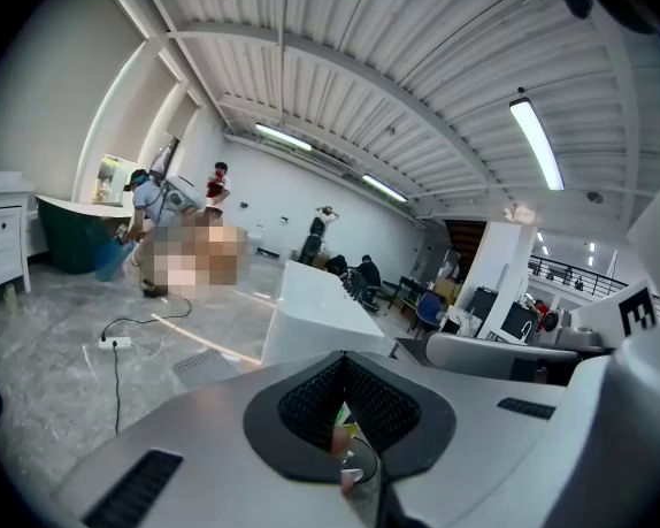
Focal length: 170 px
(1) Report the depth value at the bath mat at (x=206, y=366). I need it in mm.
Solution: 930 mm
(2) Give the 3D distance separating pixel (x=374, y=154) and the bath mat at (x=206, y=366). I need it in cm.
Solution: 393.2 cm
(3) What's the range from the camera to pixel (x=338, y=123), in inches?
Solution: 98.1 in
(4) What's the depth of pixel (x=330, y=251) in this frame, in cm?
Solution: 482.5 cm
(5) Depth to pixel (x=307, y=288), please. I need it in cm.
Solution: 220.1 cm
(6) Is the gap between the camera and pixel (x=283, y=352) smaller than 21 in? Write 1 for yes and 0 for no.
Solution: 0
